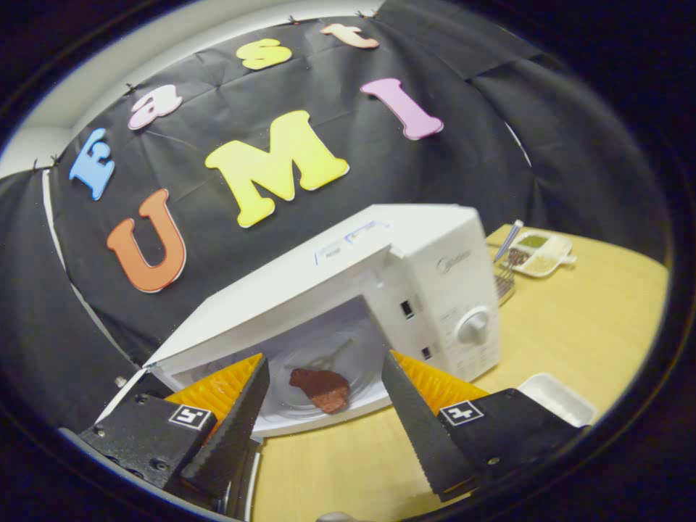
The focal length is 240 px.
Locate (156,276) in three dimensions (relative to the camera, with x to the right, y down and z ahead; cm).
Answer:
(-60.5, 5.2, 54.9)

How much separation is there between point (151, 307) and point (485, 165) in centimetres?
131.9

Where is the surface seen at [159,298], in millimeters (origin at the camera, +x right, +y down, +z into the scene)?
(-615, 138, 568)

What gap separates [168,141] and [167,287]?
57.9cm

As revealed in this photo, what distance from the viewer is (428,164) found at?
650 mm

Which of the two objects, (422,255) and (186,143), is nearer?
(422,255)

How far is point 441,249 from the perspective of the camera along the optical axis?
6.53 inches

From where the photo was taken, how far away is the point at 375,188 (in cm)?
64.6

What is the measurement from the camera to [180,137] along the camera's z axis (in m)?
0.515

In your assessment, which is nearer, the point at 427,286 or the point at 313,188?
the point at 427,286

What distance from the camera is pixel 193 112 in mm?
500

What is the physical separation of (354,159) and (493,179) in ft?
1.734

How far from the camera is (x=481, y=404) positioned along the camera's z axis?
65 mm

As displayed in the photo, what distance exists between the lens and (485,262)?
0.177 m

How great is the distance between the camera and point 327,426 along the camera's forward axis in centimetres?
27.7

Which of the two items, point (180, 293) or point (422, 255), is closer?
point (422, 255)

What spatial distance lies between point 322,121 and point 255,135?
213 millimetres

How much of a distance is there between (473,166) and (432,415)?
2.810 feet

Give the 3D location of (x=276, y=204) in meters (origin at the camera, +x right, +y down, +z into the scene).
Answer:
(-0.202, -0.186, 0.627)

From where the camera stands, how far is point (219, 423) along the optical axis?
2.31 inches

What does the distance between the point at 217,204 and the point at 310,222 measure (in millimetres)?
290
